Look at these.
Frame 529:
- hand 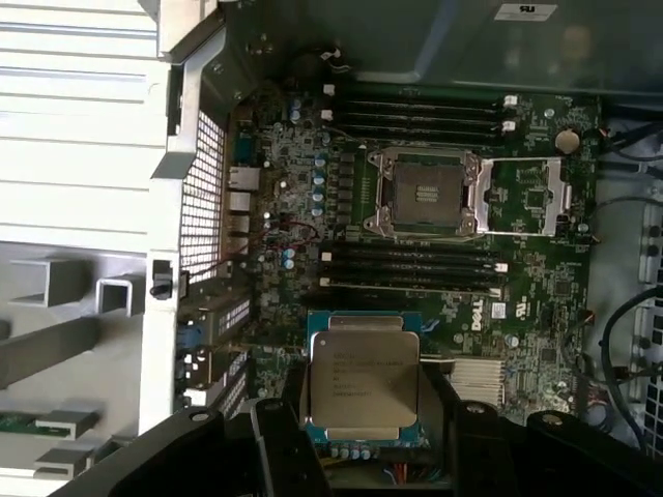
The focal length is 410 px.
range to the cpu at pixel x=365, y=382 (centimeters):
16.0
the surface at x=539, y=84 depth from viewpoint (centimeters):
33.1
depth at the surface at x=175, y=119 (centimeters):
21.4
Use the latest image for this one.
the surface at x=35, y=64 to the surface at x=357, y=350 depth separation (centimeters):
21.1
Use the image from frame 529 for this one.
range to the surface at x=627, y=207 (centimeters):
36.2
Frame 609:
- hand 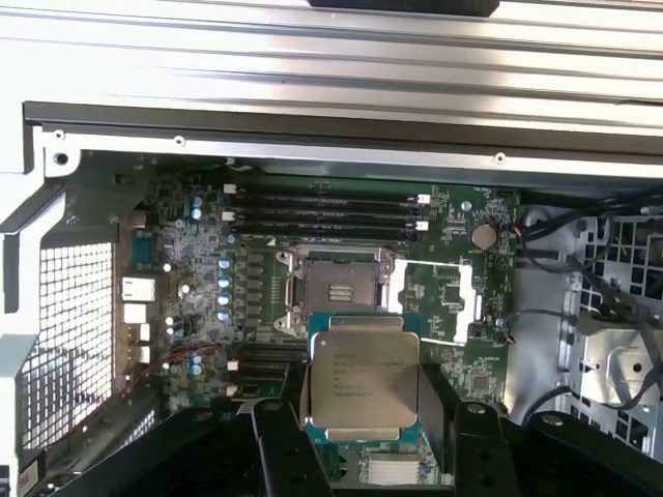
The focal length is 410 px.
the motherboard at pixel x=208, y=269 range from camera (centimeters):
32.4
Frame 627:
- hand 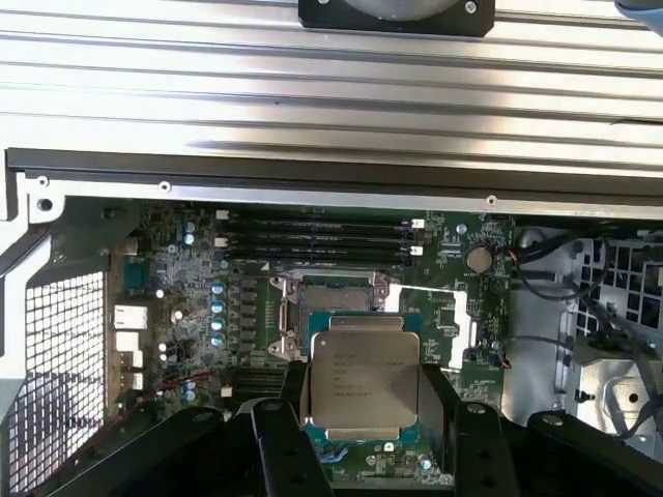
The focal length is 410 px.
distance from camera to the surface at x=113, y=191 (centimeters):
16.9
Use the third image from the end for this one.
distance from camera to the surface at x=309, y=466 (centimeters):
8.1
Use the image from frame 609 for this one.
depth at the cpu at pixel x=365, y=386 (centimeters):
16.0
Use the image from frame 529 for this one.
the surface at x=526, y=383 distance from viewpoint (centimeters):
35.1
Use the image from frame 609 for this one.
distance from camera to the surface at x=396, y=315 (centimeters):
16.8
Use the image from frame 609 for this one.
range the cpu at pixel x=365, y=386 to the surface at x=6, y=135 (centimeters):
17.9
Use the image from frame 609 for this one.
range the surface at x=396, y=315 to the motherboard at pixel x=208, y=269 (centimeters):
20.0
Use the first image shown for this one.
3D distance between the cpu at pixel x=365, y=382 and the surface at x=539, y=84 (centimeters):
29.8
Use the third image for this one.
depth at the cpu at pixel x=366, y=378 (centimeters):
14.9
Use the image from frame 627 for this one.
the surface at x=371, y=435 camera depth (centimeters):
15.0
